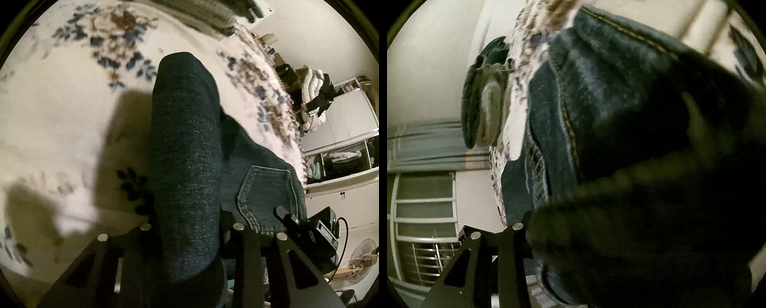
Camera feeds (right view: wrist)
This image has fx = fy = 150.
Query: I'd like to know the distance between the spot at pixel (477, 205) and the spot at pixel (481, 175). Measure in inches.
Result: Around 16.4 inches.
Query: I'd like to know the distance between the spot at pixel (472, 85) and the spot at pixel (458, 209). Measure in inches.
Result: Around 62.1 inches.
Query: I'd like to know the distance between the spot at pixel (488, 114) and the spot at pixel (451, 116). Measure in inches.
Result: Around 88.5 inches.
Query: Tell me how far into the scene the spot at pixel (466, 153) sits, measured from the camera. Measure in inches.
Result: Close to 65.8 inches.
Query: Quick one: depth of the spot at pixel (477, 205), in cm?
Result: The camera is 140.5 centimeters from the spot at pixel (477, 205).
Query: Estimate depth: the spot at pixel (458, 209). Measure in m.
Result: 1.264 meters.
